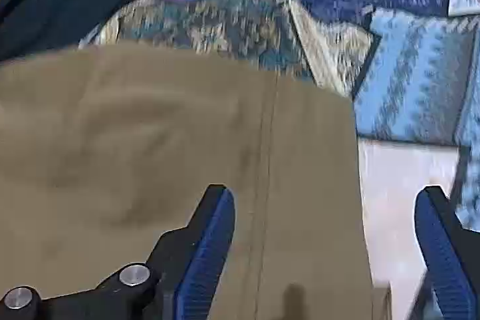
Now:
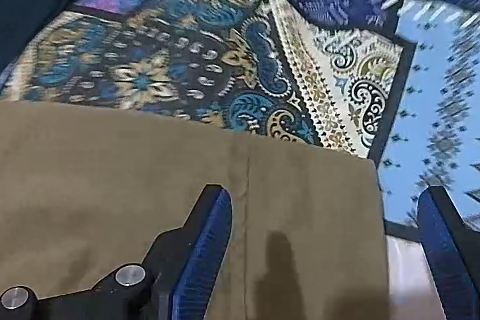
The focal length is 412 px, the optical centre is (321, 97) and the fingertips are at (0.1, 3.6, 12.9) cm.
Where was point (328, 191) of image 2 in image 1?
[322, 109]
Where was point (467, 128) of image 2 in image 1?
[411, 83]
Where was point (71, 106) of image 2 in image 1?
[157, 49]
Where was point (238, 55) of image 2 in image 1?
[269, 32]
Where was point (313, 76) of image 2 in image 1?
[315, 48]
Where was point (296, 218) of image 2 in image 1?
[301, 125]
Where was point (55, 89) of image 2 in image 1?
[144, 39]
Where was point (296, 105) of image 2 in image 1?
[303, 64]
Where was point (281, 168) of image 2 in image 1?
[294, 94]
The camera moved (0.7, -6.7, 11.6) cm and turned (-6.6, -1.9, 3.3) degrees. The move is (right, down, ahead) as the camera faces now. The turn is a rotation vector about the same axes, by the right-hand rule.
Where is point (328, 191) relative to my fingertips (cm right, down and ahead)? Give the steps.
In image 1: (322, 109)
Lens distortion: small
Without the rotation = (322, 109) rotated by (6.6, 1.9, -3.3) degrees = (335, 61)
Disparity in y = 61 − 191 = -130 px
Pixels from centre = 61 − 97 = -36 px
Depth = (focal length × move down − pixels from centre × move ahead) ÷ disparity = (412 × (-6.7) − (-36) × 11.6) ÷ (-130) = (-2760.4 − (-417.6)) ÷ (-130) = -2342.8 ÷ (-130) = 18.0 cm
Right of the camera = (x − centre x) × depth ÷ focal length = (328 − 321) × 18.0 ÷ 412 = 0.3 cm
Down from the camera = (y − centre y) × depth ÷ focal length = (191 − 97) × 18.0 ÷ 412 = 4.1 cm
From the fingertips = (right, down, depth) − fingertips = (0.3, 4.1, 18.0) − (0.1, 3.6, 12.9) = (0.2, 0.5, 5.1) cm
Between the fingers? no
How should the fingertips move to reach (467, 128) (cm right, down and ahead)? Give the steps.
In image 1: (411, 83)
Lens distortion: small
Without the rotation = (411, 83) rotated by (6.6, 1.9, -3.3) degrees = (424, 29)
Disparity in y = 29 − 128 = -99 px
Pixels from centre = 29 − 97 = -68 px
Depth = (focal length × move down − pixels from centre × move ahead) ÷ disparity = (412 × (-6.7) − (-68) × 11.6) ÷ (-99) = (-2760.4 − (-788.8)) ÷ (-99) = -1971.6 ÷ (-99) = 19.9 cm
Right of the camera ≈ 7.4 cm
Down from the camera ≈ 1.6 cm
From the fingertips = (right, down, depth) − fingertips = (7.4, 1.6, 19.9) − (0.1, 3.6, 12.9) = (7.3, -2.0, 7.0) cm
Between the fingers? no
